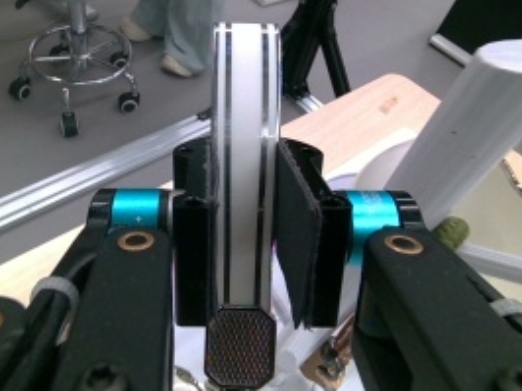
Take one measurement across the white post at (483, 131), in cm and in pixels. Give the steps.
Physical size: about 1.9 cm
Opposite edges: (446, 96), (505, 153)
Apparent size = sqrt((505 - 446)^2 + (153 - 96)^2) = 82 px
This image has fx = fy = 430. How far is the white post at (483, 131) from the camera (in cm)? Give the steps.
Depth = focal length * physical size / apparent size = 430 * 1.9 / 82 = 10.0 cm
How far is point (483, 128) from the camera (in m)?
0.100
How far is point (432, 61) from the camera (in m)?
1.745
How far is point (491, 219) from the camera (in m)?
0.313
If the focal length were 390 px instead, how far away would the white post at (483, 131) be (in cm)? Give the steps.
Depth = focal length * physical size / apparent size = 390 * 1.9 / 82 = 9.0 cm
